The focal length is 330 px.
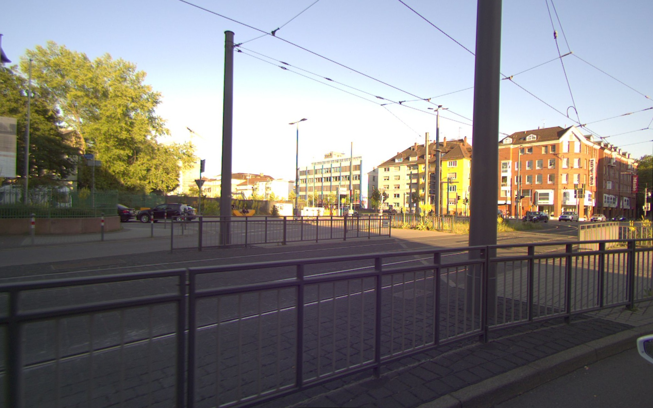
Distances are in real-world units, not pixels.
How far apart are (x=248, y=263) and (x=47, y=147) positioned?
52.4m

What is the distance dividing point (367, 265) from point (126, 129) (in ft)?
167

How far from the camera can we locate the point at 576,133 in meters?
73.1

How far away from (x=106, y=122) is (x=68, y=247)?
42238 mm

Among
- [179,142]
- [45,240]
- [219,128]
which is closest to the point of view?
[219,128]

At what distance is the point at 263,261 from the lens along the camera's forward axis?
25.9 ft

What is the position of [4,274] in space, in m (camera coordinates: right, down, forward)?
(-5.87, 1.19, 6.06)

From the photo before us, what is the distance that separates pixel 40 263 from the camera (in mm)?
6912

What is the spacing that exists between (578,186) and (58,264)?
283 feet

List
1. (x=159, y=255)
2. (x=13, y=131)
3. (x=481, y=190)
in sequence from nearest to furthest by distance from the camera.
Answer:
(x=481, y=190) → (x=159, y=255) → (x=13, y=131)

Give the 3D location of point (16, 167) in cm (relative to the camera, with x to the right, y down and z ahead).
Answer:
(-3743, -449, 4014)

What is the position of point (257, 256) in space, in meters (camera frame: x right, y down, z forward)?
(-1.82, 1.22, 8.52)

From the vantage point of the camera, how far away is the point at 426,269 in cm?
724

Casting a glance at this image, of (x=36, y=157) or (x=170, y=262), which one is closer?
(x=170, y=262)

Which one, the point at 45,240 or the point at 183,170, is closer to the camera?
the point at 45,240

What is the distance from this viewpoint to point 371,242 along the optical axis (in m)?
12.5

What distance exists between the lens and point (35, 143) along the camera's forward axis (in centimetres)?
4018

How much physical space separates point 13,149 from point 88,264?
40495 mm

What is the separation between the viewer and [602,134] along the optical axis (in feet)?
63.5

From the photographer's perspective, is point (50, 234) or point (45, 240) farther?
point (50, 234)

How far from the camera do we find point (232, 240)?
11.6 metres

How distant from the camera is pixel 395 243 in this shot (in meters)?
12.1

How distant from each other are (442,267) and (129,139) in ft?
177
